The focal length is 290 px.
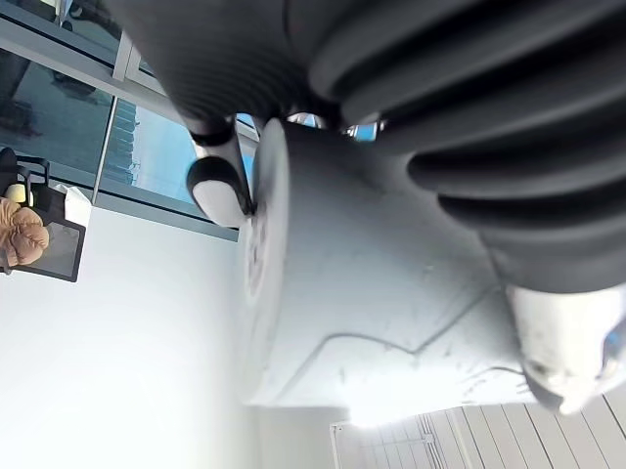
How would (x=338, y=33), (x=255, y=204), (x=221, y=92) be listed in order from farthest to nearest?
(x=255, y=204) > (x=221, y=92) > (x=338, y=33)

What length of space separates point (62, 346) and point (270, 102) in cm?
177.8

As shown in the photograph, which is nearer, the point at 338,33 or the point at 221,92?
the point at 338,33

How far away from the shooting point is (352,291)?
0.08 metres

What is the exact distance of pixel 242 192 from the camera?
105 mm

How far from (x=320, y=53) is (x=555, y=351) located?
8.4 centimetres

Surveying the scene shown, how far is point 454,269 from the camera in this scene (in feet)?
0.26

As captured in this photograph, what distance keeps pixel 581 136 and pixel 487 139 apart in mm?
15

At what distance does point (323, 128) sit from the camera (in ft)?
0.29

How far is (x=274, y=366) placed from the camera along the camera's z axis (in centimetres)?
7.9

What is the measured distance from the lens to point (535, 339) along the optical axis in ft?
0.24

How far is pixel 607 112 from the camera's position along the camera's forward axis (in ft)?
0.16

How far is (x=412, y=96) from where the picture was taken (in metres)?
0.05

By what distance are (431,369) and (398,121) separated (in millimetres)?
70

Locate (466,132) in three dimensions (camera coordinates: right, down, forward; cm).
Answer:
(2.6, -2.0, 5.3)

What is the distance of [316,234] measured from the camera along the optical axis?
0.253 feet

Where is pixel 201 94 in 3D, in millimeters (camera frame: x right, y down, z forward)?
(-29, -36, 73)

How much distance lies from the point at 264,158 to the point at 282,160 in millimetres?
16

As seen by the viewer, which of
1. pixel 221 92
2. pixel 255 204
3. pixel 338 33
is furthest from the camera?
pixel 255 204

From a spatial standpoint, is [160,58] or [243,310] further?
[243,310]

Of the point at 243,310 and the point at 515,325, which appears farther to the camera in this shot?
the point at 243,310

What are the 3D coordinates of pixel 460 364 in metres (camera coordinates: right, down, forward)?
(0.041, 0.036, 0.087)

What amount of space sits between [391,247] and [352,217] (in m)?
0.01
